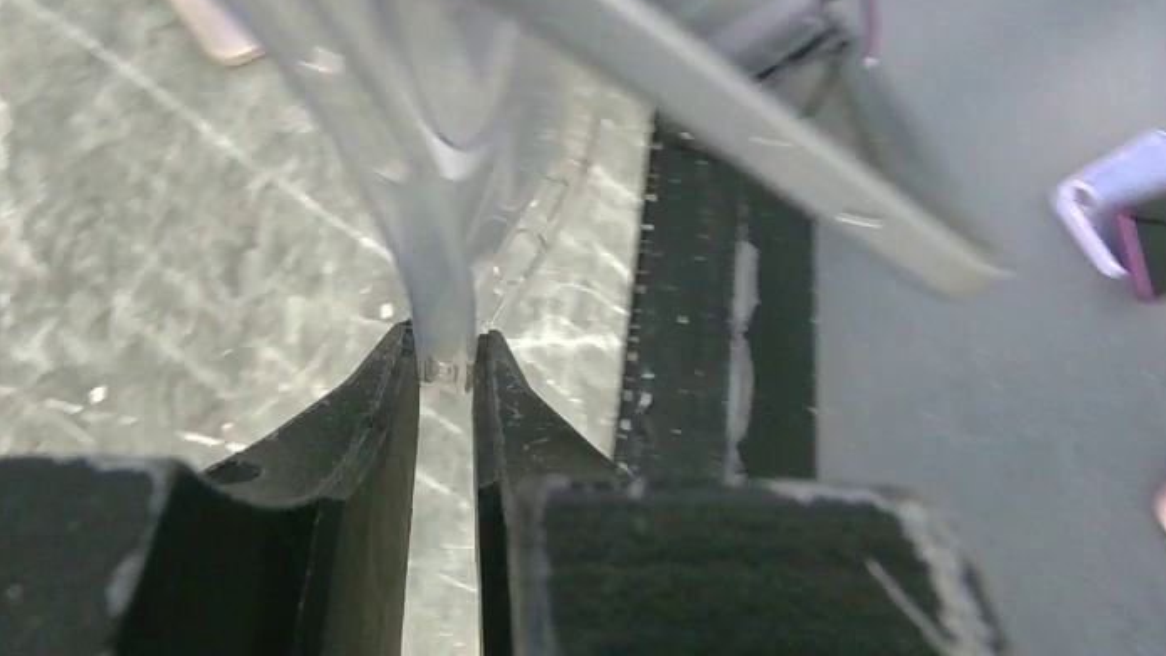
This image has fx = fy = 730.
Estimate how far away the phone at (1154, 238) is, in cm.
53.0
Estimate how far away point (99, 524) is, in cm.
3.3
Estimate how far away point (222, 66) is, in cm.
41.5
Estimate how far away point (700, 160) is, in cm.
46.6
